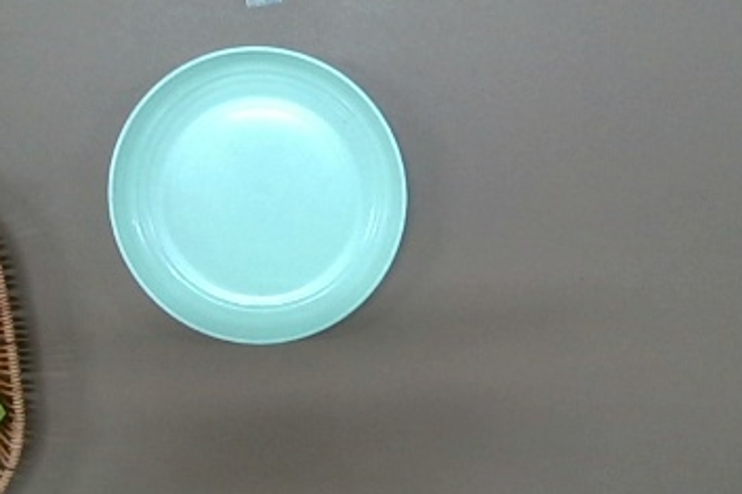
will need to grip the plate near (257,167), how wide is it
A rough figure will do. Tell me briefly. Answer: Around 197 millimetres across.
